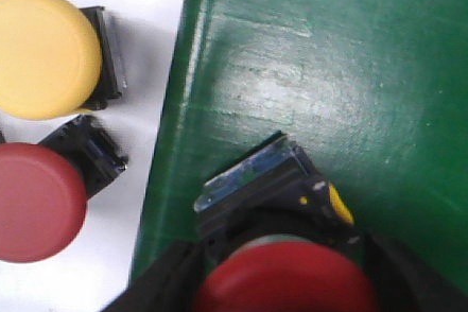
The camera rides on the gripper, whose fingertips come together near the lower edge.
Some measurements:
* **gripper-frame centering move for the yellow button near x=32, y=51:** 7.3 cm left; 4.6 cm up
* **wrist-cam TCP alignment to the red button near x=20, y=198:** 7.9 cm left; 0.3 cm up
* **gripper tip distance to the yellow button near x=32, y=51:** 10.6 cm
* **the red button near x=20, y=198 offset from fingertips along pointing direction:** 5.0 cm
